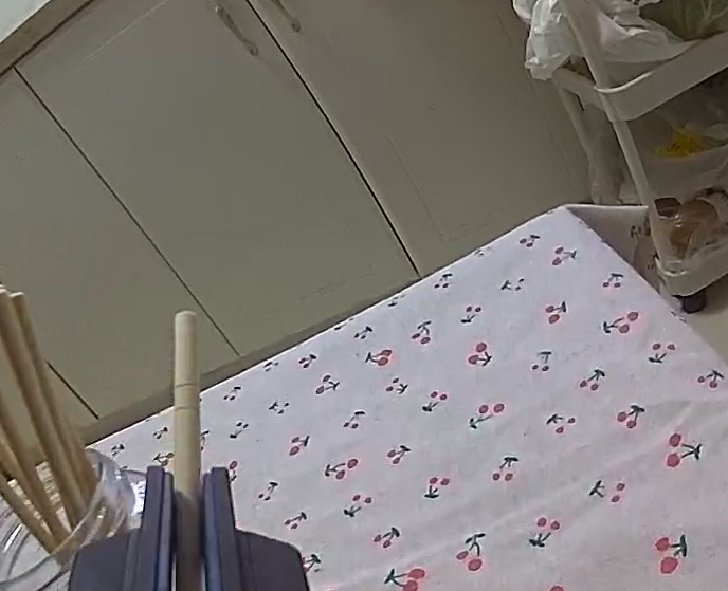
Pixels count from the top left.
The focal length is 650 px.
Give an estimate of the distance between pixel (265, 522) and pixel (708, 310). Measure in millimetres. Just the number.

754

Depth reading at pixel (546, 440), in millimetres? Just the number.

275

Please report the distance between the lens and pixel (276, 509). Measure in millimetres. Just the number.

324

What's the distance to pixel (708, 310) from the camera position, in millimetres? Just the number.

832

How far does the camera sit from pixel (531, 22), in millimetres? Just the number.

726

